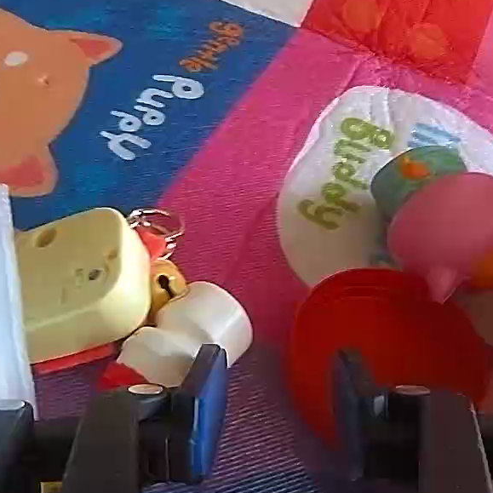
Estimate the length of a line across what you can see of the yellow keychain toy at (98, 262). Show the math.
Actual size ≈ 3.9 cm
Opposite edges: (86, 211), (118, 340)
Size in the image = √((118 − 86)² + (340 − 211)²) = 133 px
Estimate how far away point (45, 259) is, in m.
0.178
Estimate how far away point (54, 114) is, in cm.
26.8
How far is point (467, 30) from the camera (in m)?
0.346
